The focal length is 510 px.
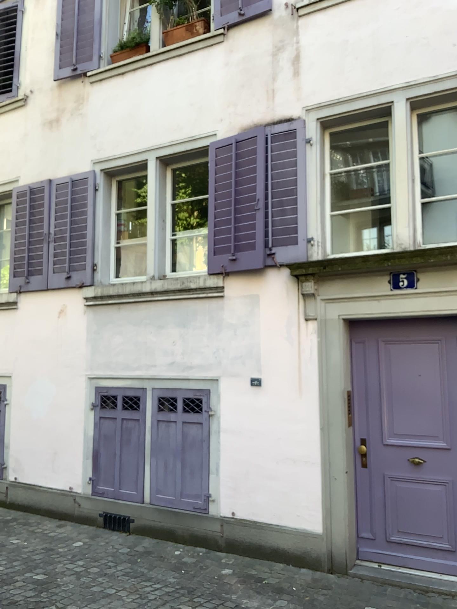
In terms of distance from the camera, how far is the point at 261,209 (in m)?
4.80

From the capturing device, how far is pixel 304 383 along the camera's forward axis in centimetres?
447

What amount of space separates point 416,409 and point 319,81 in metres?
3.06

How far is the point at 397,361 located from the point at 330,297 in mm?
784

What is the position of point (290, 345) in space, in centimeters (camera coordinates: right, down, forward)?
(55, 38, 461)

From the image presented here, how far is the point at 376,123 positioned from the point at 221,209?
1595 millimetres

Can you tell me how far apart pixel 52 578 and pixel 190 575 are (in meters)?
1.07

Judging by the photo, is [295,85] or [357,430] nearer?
[357,430]

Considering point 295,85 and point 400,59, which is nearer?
point 400,59

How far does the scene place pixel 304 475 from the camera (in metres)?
4.39

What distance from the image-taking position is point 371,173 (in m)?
4.58

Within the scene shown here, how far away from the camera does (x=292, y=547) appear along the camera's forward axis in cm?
438

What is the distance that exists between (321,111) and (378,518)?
11.9 feet

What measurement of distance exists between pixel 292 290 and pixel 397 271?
92 cm

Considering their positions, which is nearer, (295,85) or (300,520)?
(300,520)

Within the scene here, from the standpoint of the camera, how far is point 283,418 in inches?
179

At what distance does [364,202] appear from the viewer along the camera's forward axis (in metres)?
4.59

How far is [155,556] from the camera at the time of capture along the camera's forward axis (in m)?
4.56

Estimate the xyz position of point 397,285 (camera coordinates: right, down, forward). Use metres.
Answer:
(1.39, -0.14, 4.23)

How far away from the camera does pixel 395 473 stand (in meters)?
4.29

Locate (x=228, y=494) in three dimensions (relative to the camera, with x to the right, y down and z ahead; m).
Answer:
(-0.01, 1.79, 4.76)
